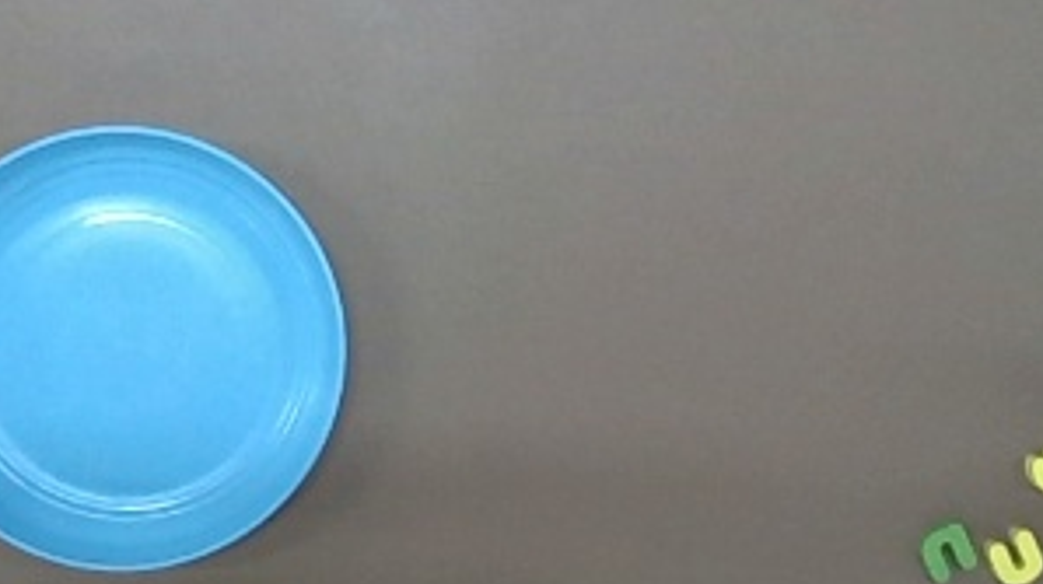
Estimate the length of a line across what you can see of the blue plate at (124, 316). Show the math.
Actual span ≈ 19.7 cm
Edges: (120, 127), (120, 568)
Span in the image = 568 - 127 = 441 px
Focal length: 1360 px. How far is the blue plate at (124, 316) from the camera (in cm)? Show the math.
Distance = focal length · actual span / span in the image = 1360 · 19.7 / 441 = 60.8 cm
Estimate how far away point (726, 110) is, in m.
0.632
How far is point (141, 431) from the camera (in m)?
0.616
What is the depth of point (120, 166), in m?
0.610
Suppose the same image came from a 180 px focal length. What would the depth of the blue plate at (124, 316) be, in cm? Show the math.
Distance = focal length · actual span / span in the image = 180 · 19.7 / 441 = 8.0 cm
